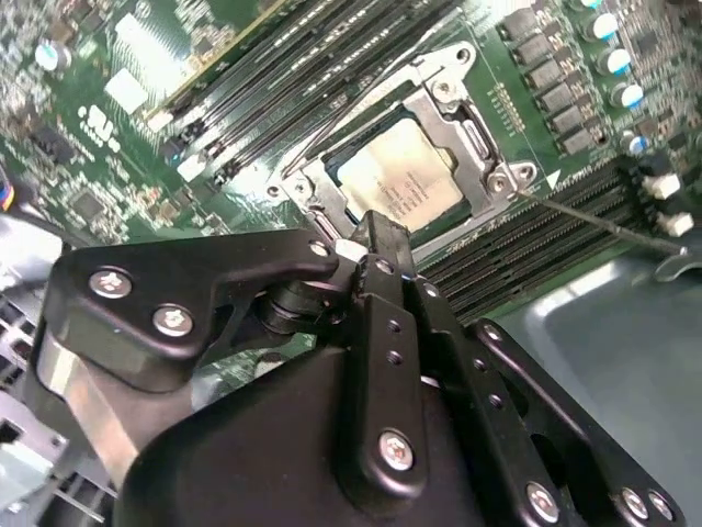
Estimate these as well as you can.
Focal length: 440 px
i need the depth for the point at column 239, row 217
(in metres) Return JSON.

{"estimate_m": 0.201}

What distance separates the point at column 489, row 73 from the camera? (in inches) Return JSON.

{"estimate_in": 6.7}

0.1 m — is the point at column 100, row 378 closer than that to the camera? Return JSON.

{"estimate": true}

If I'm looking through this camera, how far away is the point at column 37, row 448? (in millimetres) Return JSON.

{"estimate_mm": 159}

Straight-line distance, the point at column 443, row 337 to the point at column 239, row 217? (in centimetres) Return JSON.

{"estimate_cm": 12.7}

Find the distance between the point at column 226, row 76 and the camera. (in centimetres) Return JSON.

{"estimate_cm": 16.8}

